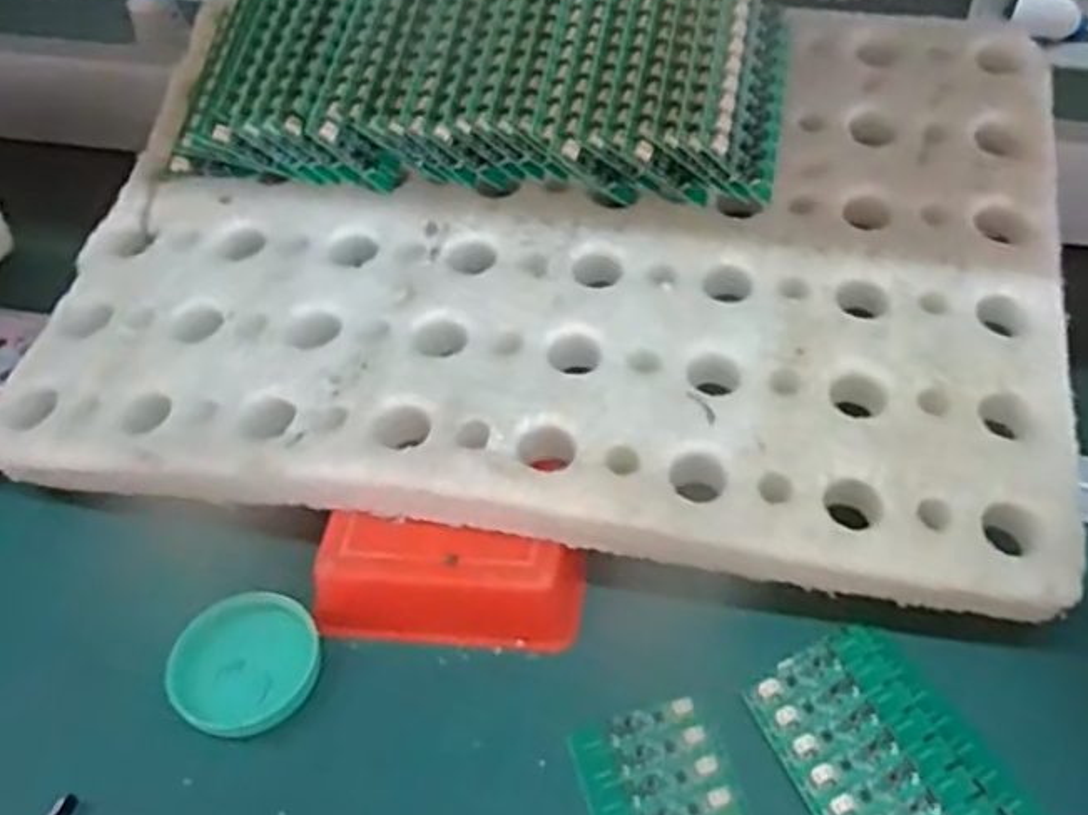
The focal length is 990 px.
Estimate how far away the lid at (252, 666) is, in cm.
46.2
